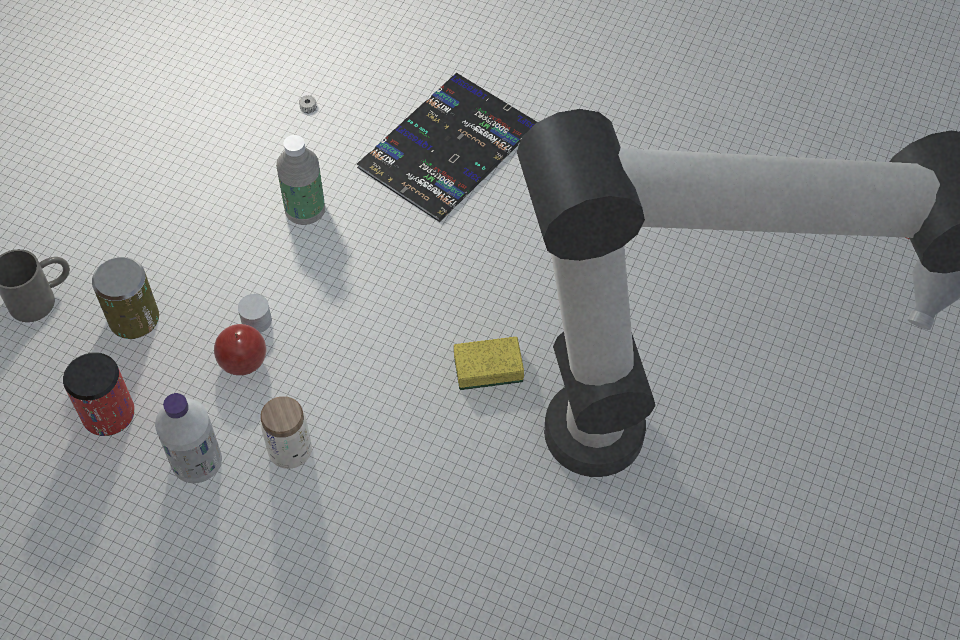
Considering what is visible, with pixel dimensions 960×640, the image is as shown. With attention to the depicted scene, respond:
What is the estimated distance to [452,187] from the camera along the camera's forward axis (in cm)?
211.0

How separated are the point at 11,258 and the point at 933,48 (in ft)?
4.99

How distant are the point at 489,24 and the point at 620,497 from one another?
0.90 meters

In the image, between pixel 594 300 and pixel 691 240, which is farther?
pixel 691 240

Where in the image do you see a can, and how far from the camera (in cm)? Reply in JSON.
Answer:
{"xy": [125, 297], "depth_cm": 188.0}

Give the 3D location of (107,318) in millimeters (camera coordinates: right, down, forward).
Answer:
(-531, -2, 1937)

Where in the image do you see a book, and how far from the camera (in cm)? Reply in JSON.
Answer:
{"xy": [446, 146], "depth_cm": 215.4}

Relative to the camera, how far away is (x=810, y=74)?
2.25 metres

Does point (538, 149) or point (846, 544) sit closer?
point (538, 149)

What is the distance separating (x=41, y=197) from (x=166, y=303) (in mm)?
292

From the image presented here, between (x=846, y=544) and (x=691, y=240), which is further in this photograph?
(x=691, y=240)

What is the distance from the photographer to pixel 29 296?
1.94m

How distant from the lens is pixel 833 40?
2.30 metres

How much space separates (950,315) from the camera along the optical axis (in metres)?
2.00

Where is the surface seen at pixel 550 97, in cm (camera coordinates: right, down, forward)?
(11.5, -36.4, 222.4)

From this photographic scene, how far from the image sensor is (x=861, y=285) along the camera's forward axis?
2.03m

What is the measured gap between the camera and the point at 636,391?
5.551 ft

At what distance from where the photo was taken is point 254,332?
75.14 inches

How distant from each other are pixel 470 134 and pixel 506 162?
76 mm
